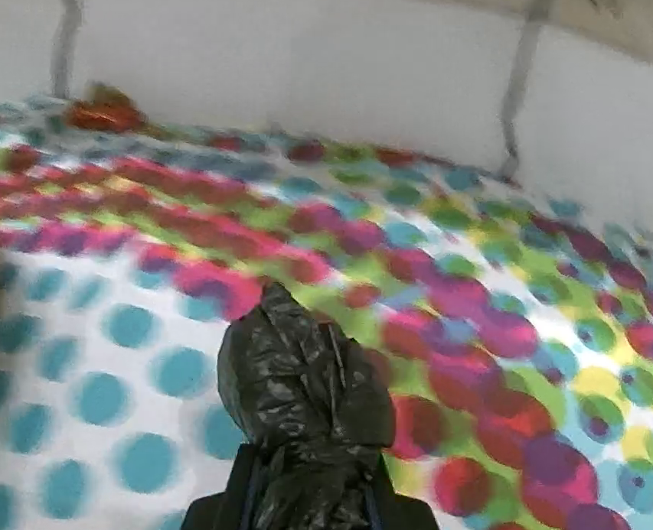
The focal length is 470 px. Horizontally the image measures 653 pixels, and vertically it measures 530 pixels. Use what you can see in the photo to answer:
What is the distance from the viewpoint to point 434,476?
14.9 cm

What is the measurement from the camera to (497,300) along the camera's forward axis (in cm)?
21.5

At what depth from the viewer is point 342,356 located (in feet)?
0.381

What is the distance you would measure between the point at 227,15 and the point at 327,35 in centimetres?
7.1

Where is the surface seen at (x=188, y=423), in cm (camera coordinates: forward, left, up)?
(16.2, 5.1, -5.8)

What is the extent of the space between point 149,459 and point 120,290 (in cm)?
9.0

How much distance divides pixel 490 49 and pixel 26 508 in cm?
32.3

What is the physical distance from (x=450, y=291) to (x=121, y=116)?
0.295m

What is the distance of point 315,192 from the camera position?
27.6cm

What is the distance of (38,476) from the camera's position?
138 millimetres

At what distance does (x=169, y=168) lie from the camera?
29.6 cm

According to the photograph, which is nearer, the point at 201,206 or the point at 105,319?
the point at 105,319

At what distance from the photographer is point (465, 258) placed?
237mm

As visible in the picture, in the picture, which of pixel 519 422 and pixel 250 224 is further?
pixel 250 224

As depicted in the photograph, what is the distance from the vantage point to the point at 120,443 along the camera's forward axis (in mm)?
152

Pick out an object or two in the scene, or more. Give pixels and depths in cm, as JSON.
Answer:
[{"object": "dotted cloth", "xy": [546, 379], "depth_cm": 18.1}, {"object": "crumpled black plastic bag", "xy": [301, 395], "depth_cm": 10.5}]

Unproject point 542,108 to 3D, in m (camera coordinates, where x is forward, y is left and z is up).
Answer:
(0.260, -0.133, 0.101)

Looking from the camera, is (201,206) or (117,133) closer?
(201,206)
